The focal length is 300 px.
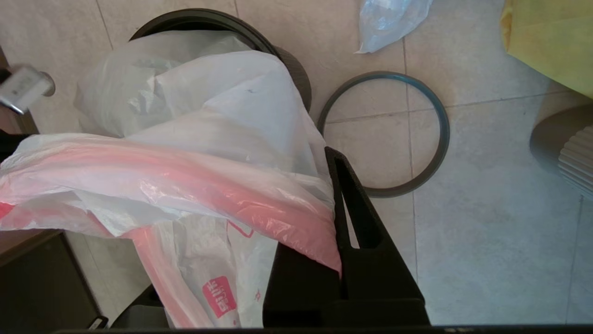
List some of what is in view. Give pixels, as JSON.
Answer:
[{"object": "grey hoop", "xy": [436, 134]}, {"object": "black bin", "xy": [282, 56]}]

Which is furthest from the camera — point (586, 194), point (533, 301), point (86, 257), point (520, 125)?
point (86, 257)

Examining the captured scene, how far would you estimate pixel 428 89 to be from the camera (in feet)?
1.804

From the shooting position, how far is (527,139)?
0.549m

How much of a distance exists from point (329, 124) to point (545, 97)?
38.9 cm

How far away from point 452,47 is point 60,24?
830 mm

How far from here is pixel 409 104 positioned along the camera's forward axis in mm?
573

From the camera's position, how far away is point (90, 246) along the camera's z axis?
87.8 centimetres

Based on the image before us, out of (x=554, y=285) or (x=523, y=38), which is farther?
(x=554, y=285)

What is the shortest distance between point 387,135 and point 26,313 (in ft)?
3.232

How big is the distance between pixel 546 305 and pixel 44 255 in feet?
4.092

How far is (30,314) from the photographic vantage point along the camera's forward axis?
758 mm

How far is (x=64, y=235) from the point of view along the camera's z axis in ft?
2.812

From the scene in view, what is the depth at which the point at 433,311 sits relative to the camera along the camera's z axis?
71.1 cm

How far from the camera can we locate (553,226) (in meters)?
0.589

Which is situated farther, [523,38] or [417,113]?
[417,113]

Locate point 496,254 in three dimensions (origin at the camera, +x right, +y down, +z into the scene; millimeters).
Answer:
(429, 188, 632)

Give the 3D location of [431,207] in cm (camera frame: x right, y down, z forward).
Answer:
(28.4, 8.3, 62.9)
